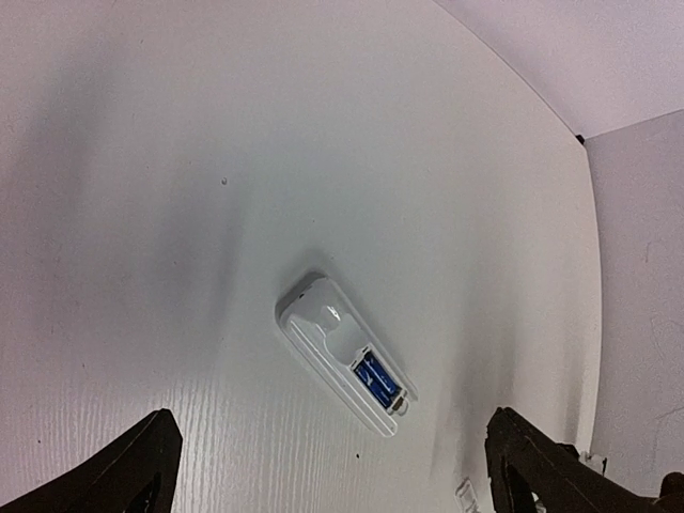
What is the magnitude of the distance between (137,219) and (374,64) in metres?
0.267

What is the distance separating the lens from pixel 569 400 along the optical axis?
47.9 cm

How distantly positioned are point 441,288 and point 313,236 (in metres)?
0.141

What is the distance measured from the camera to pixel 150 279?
198 millimetres

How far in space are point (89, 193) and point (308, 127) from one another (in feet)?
0.554

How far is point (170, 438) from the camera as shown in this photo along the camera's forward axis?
88 mm

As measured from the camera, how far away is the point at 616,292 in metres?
0.609

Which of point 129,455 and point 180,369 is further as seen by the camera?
point 180,369

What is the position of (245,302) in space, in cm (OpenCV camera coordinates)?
(-5.6, 3.3, 22.8)

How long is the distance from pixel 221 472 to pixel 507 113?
21.90 inches

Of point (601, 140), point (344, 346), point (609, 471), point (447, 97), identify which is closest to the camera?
point (344, 346)

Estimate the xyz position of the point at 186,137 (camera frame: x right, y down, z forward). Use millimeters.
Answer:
(-97, -76, 222)

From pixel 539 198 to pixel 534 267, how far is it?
0.382ft

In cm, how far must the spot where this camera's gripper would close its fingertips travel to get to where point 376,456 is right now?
20.9

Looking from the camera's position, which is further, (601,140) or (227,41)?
(601,140)

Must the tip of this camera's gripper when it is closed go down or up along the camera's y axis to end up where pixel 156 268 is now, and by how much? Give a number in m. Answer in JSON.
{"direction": "up", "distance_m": 0.042}

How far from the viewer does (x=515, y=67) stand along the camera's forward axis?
567mm

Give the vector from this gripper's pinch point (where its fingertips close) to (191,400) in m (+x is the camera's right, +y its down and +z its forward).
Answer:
(-0.085, 0.038, 0.106)

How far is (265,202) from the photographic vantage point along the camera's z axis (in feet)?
0.809

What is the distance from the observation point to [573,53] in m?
0.489

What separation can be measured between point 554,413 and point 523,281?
228 mm

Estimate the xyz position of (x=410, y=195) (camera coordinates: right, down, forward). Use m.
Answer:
(0.072, -0.051, 0.326)

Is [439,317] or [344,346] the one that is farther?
[439,317]

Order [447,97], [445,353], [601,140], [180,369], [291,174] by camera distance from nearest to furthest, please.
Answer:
[180,369], [291,174], [445,353], [447,97], [601,140]

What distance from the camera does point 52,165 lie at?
171 millimetres

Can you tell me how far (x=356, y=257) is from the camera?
0.922 feet

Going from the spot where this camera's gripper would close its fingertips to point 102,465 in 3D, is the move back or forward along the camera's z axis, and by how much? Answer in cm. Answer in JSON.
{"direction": "back", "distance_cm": 3.3}
